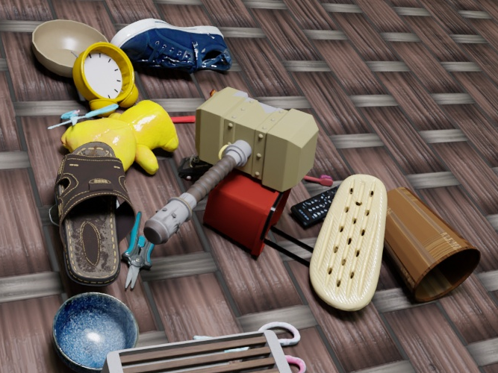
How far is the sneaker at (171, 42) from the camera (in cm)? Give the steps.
Edge pixels: (111, 40), (230, 54)
Physical size across the line of sight ~ 24.3 cm
Size in pixels = sqrt((230 - 111)**2 + (54 - 40)**2) = 120 px
Focal length ~ 690 px
Depth = focal length * physical size / size in pixels = 690 * 24.3 / 120 = 139.7 cm
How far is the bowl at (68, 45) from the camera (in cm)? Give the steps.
Edge pixels: (43, 66), (87, 24)
Physical size across the line of sight ~ 11.8 cm
Size in pixels = sqrt((87 - 43)**2 + (66 - 24)**2) = 61 px
Depth = focal length * physical size / size in pixels = 690 * 11.8 / 61 = 133.5 cm
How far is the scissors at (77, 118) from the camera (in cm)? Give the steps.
Edge pixels: (48, 126), (116, 109)
Physical size across the line of sight ~ 12.2 cm
Size in pixels = sqrt((116 - 48)**2 + (126 - 109)**2) = 70 px
Depth = focal length * physical size / size in pixels = 690 * 12.2 / 70 = 120.3 cm
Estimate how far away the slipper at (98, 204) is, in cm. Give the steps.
Edge pixels: (77, 148), (111, 283)
Physical size across the line of sight ~ 20.7 cm
Size in pixels = sqrt((111 - 77)**2 + (283 - 148)**2) = 139 px
Depth = focal length * physical size / size in pixels = 690 * 20.7 / 139 = 102.8 cm
